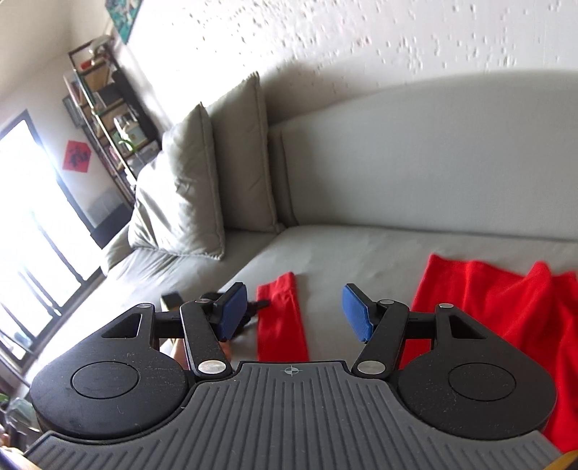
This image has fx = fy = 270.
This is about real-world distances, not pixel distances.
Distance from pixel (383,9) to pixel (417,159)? Roughly 33.3 centimeters
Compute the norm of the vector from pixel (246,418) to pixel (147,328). Roughly 4.7 centimeters
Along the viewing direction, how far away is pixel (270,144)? Roughly 74.7 centimeters
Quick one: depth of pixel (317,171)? Roughly 65.9 centimeters
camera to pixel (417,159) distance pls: Roughly 46.0 centimeters
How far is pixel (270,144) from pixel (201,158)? Roughly 20.4 centimeters
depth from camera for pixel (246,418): Roughly 4.2 centimeters
